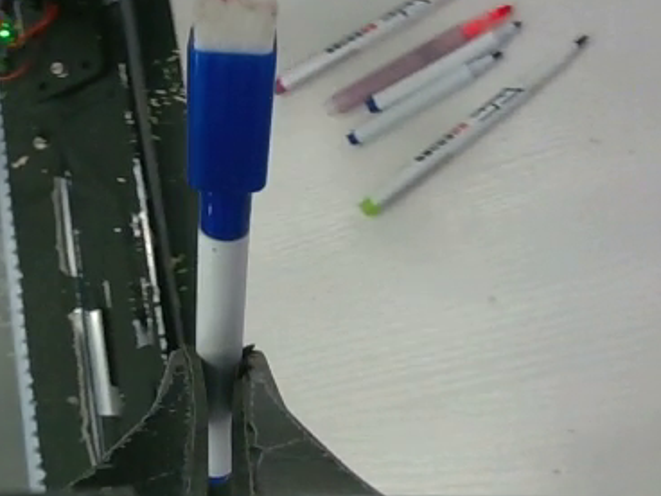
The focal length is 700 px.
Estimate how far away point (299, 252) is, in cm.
39.9
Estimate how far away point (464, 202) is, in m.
0.36
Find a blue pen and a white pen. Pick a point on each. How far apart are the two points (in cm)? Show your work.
Blue pen: pixel (236, 17), depth ≈ 9.4 cm
White pen: pixel (511, 97), depth ≈ 34.4 cm
Gap in the image plane ≈ 14.7 cm
Depth gap = 34.4 − 9.4 = 25.0 cm
Distance = √(gap in the image plane² + depth gap²) = √(14.7² + 25.0²) = 29.0 cm
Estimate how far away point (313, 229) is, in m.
0.40
